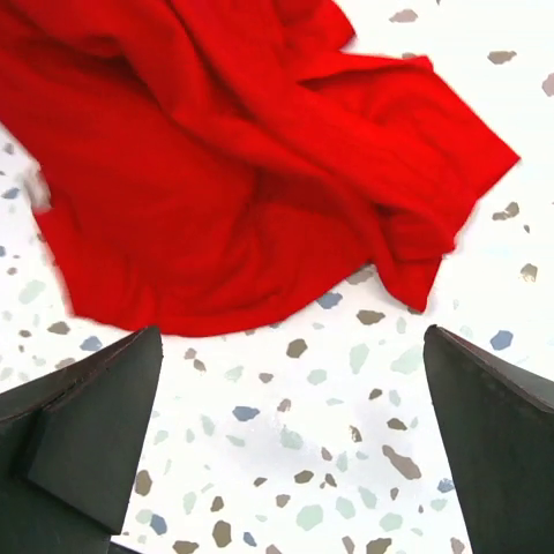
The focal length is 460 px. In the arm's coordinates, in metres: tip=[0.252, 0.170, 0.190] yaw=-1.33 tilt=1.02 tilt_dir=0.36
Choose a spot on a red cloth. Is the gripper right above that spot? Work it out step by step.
Red cloth: at (231, 161)
Where the gripper would land: (340, 343)
Gap right in the picture ≈ -0.065 m
Gap up in the picture ≈ 0.119 m
Picture right, in the arm's axes = (cos(yaw), sin(yaw)) = (cos(-1.33), sin(-1.33)) = (0.238, -0.971)
Picture up, in the arm's axes = (-sin(yaw), cos(yaw)) = (0.971, 0.238)
Move = gap right × picture right + gap up × picture up = -0.065 × (0.238, -0.971) + 0.119 × (0.971, 0.238) = (0.100, 0.091) m
New position = tip + move = (0.252, 0.170) + (0.100, 0.091) = (0.352, 0.261) m
Length of the move = √(0.100² + 0.091²) = 0.135 m
Lined up (within 0.02 m)? 0.135 ≥ 0.02, so no
